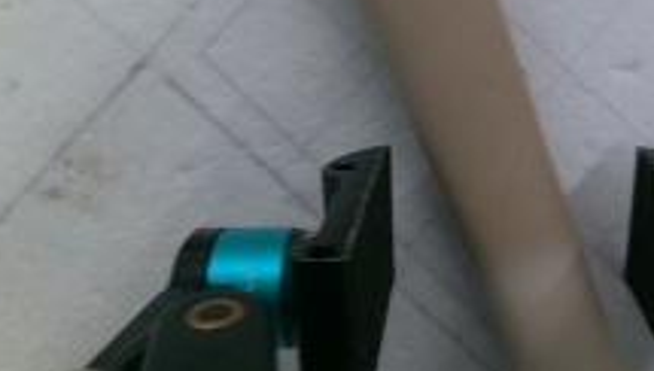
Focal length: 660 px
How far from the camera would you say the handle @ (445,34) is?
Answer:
81 millimeters
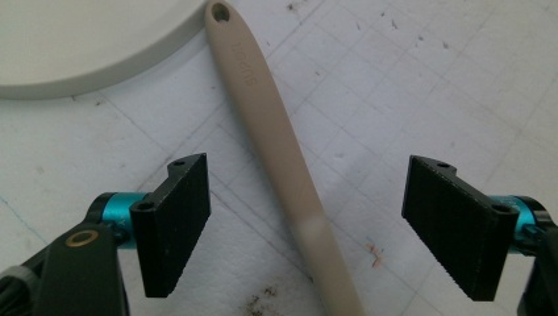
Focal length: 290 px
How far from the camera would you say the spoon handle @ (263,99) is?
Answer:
131 millimeters
